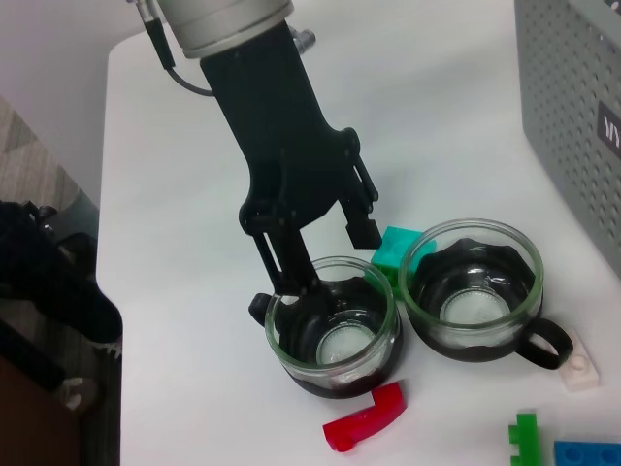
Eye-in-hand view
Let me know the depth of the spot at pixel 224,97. 279 millimetres
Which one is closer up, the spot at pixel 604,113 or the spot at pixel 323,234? the spot at pixel 604,113
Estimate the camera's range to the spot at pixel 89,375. 1485 millimetres
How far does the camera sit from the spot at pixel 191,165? 539 millimetres
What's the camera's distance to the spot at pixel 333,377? 319 millimetres
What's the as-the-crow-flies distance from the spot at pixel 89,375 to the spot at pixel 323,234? 1245 millimetres
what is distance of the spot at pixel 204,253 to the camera 462 millimetres
